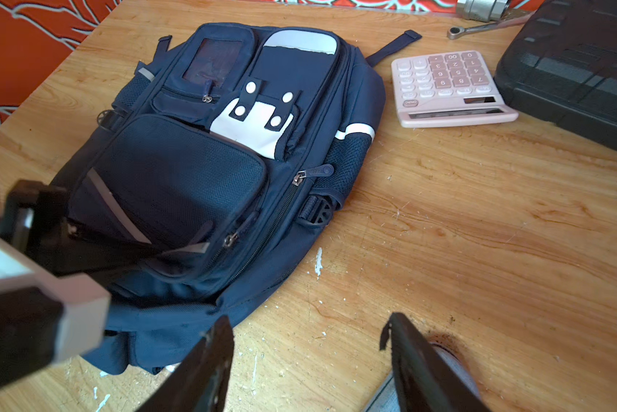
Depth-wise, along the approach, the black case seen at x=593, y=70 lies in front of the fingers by 18.9 cm.
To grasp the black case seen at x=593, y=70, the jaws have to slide right.
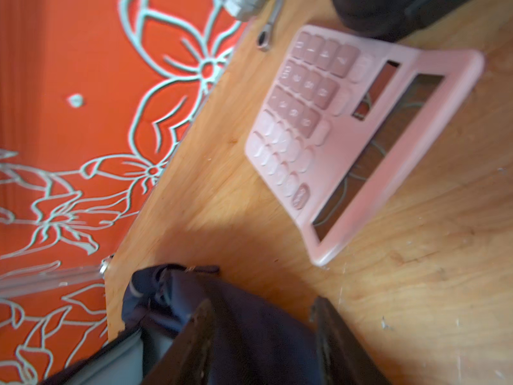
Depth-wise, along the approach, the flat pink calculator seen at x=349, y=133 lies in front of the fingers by 7.1 cm.
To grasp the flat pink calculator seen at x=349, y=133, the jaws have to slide right.
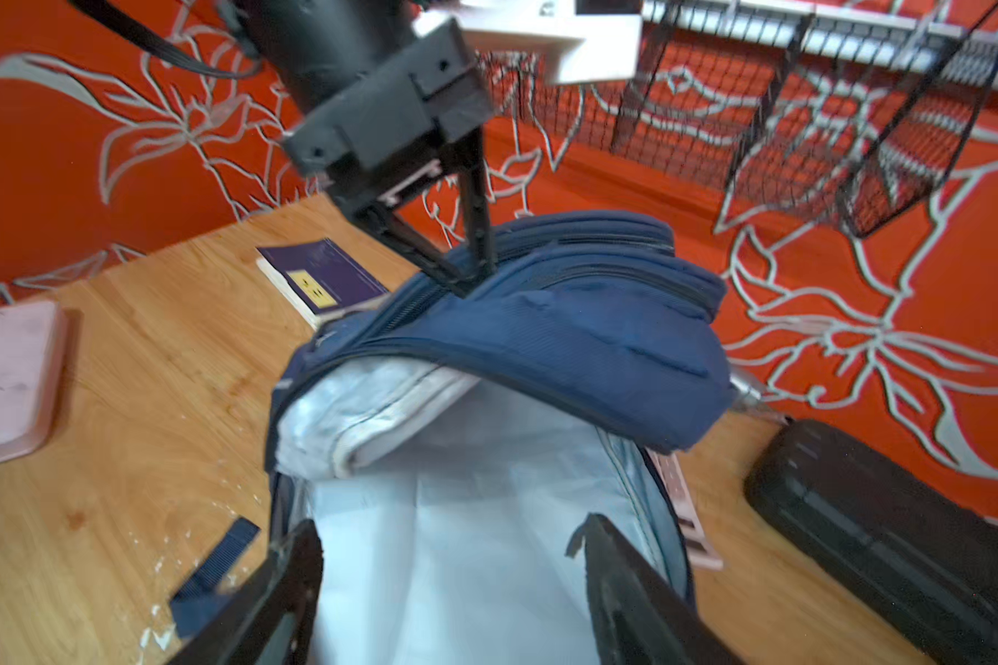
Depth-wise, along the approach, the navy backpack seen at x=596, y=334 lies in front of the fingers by 7.5 cm.
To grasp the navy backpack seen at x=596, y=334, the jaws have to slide right.
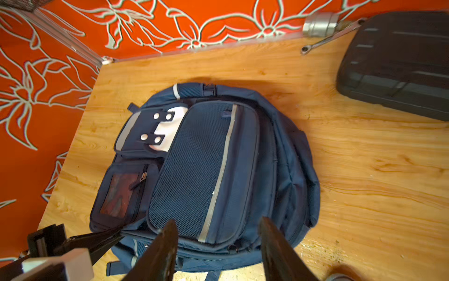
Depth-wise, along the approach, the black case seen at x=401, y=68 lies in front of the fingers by 19.4 cm.
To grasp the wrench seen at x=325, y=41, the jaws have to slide right.
